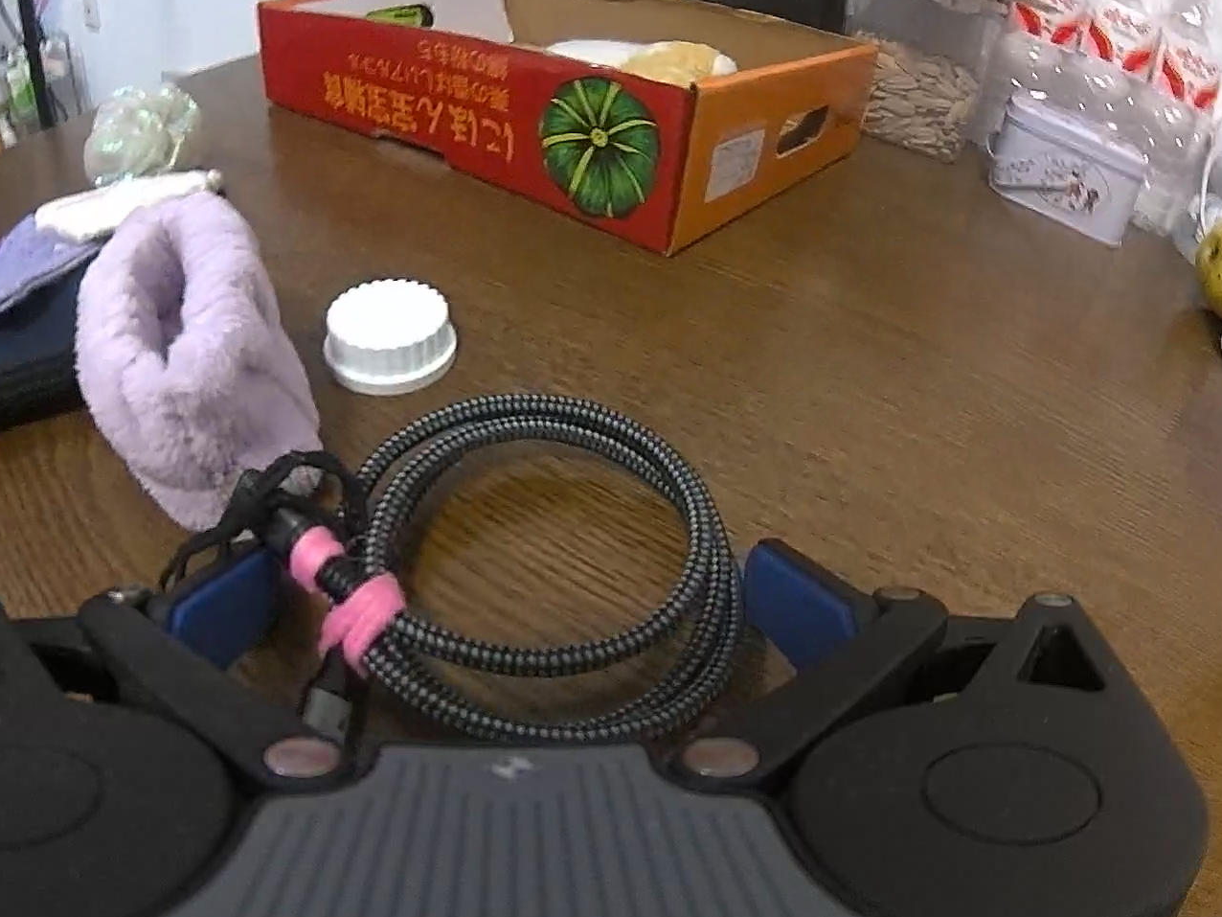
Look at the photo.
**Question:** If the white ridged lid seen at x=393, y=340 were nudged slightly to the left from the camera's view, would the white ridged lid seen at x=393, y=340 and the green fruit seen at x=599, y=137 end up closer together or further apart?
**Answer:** further apart

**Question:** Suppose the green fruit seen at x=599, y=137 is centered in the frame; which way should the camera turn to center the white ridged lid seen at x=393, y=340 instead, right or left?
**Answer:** left

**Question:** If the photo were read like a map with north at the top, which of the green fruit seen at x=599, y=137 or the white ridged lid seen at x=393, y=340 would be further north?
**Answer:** the green fruit

